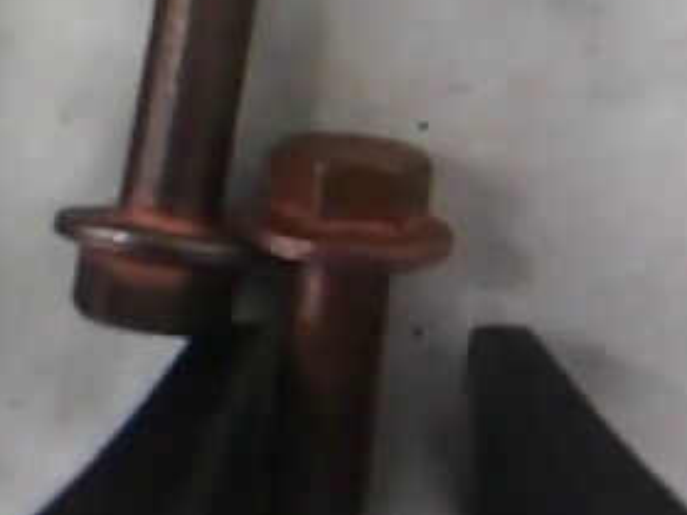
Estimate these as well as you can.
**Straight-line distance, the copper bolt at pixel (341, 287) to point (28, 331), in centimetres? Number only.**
3.6

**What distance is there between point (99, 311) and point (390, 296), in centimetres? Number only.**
2.6

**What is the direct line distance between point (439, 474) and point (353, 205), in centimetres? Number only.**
3.2

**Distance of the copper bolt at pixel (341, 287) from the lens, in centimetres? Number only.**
10.7

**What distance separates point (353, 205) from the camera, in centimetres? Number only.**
10.4

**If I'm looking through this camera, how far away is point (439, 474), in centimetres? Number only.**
12.2

